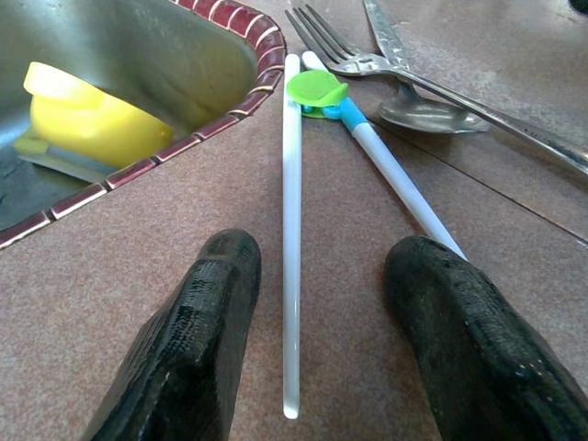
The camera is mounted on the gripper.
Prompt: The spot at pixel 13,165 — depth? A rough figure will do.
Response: ~14 in.

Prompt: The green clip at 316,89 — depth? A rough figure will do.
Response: ~6 in.

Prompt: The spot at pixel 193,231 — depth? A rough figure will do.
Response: ~5 in.

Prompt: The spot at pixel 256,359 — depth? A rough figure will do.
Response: ~4 in.

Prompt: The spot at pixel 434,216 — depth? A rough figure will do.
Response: ~4 in.

